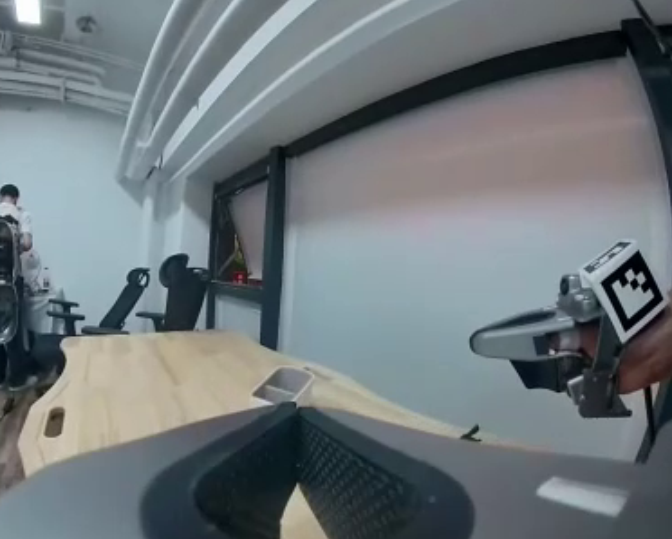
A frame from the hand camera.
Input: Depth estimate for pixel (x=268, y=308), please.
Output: Its depth is about 1.585 m.
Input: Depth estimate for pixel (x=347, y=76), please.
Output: Its depth is about 0.960 m.
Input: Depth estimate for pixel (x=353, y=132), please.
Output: Its depth is about 1.298 m.
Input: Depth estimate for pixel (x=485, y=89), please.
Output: Its depth is about 0.859 m.
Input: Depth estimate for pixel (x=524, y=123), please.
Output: Its depth is about 0.780 m.
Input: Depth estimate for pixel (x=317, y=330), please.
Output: Its depth is about 1.439 m.
